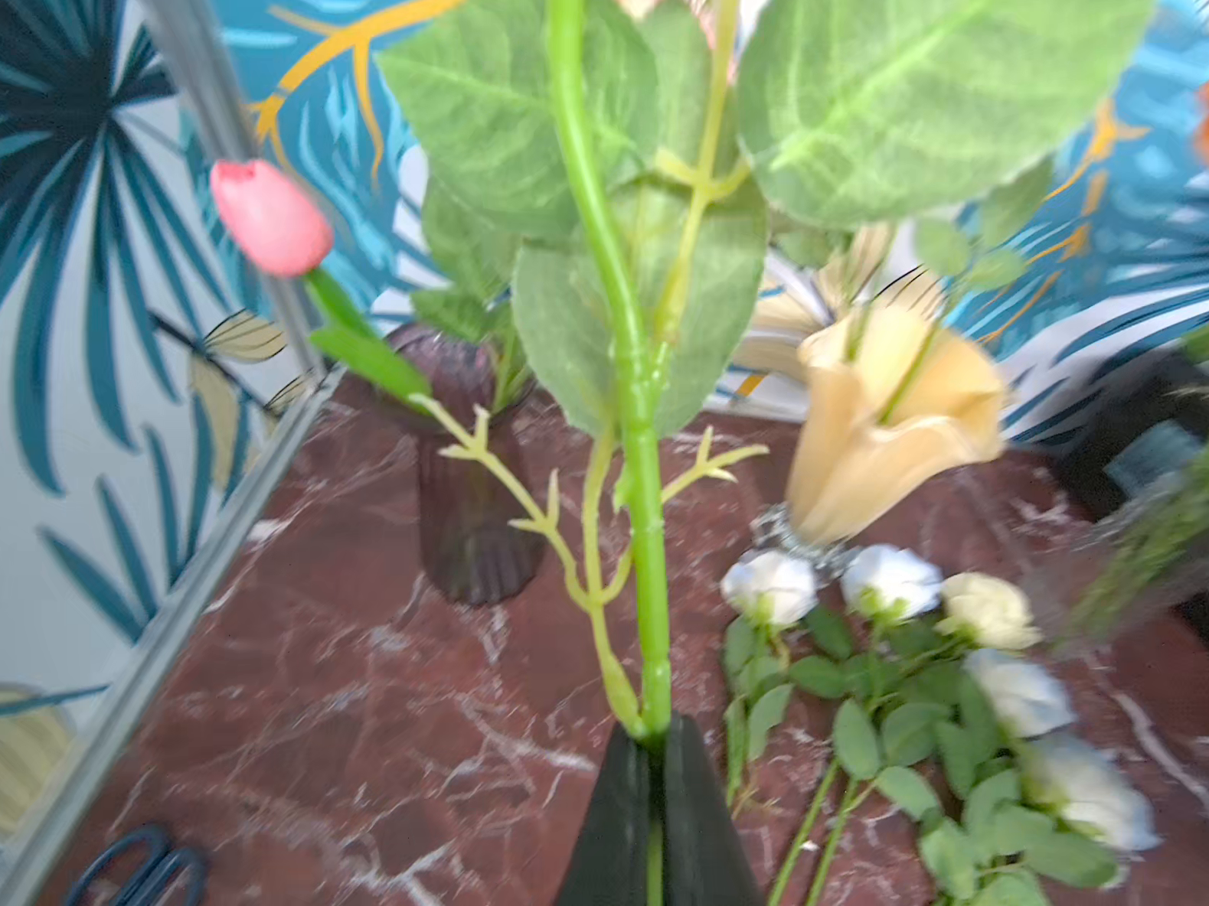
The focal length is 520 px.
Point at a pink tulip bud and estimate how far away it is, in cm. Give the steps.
Position in the image: (279, 228)
Opposite edges: (234, 240), (299, 188)
Size in pixels = √((299 − 234)² + (240 − 188)²) = 83 px
Physical size ≈ 3.4 cm
Depth = focal length × physical size ÷ size in pixels = 520 × 3.4 ÷ 83 = 21.3 cm
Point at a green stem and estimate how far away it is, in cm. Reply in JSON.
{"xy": [559, 21], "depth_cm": 6.2}
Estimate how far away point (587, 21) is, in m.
0.064
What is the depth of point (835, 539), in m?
0.471
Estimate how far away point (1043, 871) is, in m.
0.373
